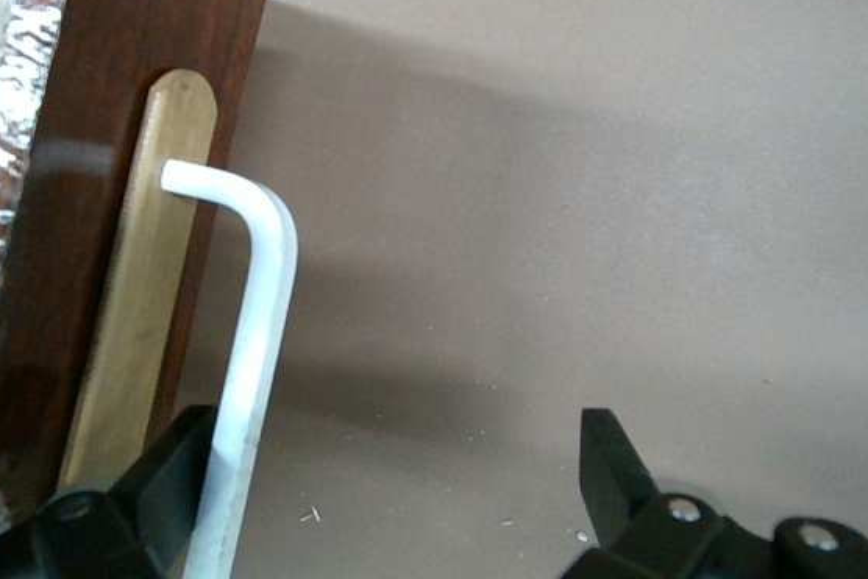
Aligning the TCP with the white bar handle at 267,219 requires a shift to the left.
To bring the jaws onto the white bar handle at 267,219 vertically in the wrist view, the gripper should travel 6.3 cm up.
